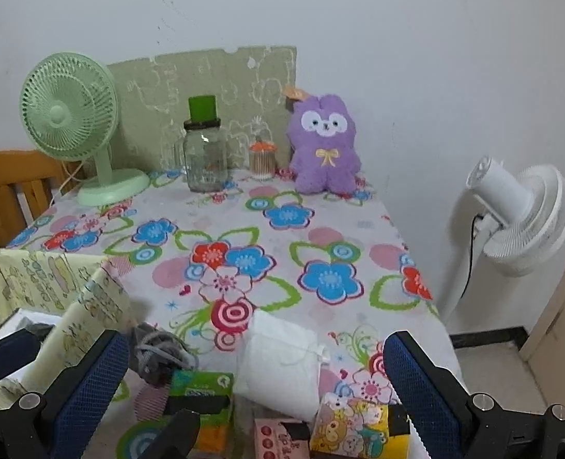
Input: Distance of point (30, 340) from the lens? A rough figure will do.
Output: 12 cm
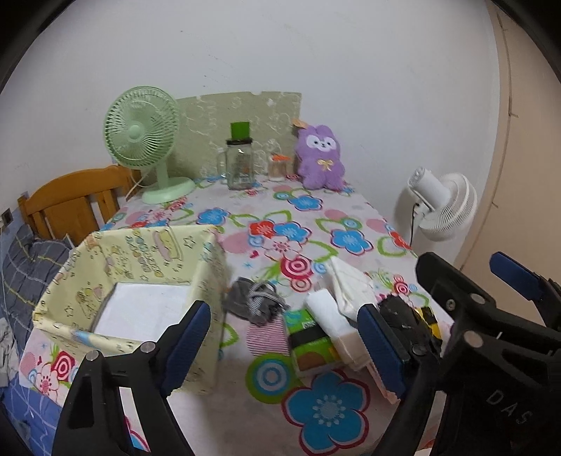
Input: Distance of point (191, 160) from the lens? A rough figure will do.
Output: 64 cm
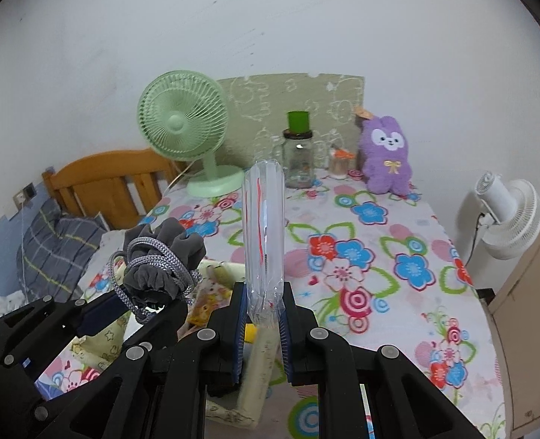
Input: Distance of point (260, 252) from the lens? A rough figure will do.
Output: 11 cm
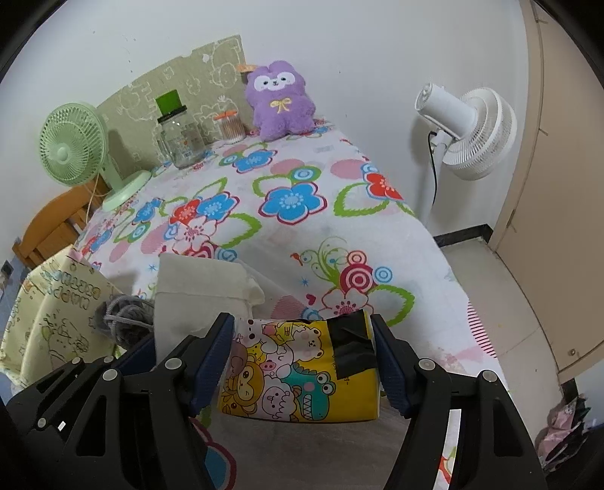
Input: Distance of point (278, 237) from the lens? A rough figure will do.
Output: 24 cm
